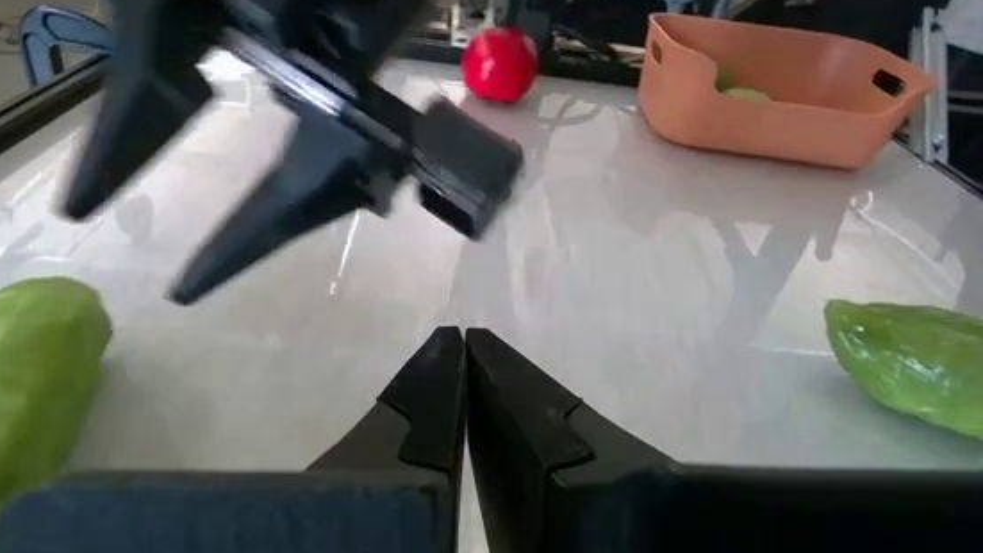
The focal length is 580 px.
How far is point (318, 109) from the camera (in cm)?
17.1
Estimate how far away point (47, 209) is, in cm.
31.9
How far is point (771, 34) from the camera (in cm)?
52.5
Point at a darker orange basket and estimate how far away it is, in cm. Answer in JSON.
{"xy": [846, 90], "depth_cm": 51.2}
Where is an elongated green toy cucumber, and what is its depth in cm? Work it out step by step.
Location: (905, 346)
Edge pixels: (900, 410), (908, 305)
Size in the image = √((908 − 900)² + (410 − 305)²) = 105 px
Actual size ≈ 4.5 cm
Depth = focal length × actual size / size in the image = 580 × 4.5 / 105 = 24.9 cm
